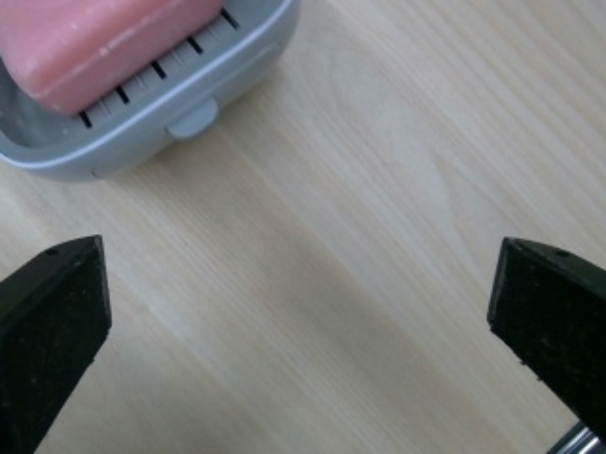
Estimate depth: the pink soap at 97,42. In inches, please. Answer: The camera is 5.1 inches from the pink soap at 97,42.
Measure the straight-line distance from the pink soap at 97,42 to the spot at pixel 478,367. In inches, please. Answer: Close to 8.6 inches.
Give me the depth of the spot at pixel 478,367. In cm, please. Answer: Somewhere near 21.4 centimetres.
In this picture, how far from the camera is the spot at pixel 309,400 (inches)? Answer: Estimated at 8.0 inches.
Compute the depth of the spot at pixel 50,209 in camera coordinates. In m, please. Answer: I'd say 0.187 metres.
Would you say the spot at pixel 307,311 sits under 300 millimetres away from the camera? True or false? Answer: true
